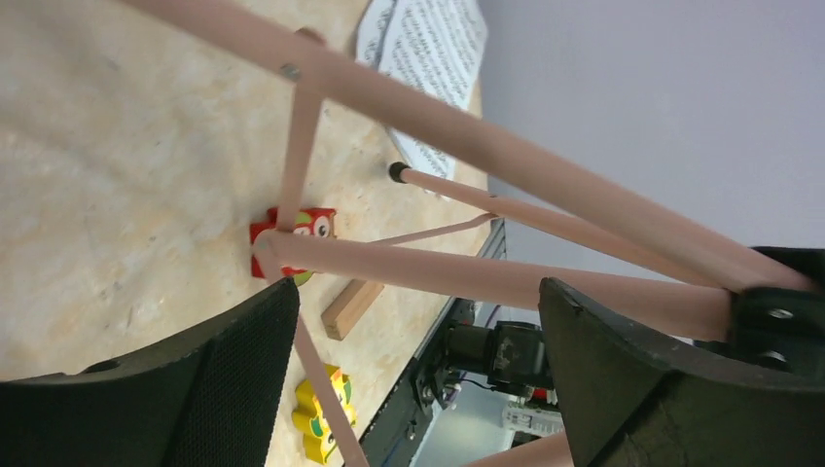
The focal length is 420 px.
I want to know the distance between the gripper fingertips and the pink pole at (683,308). (Unit: mm) 85 millimeters
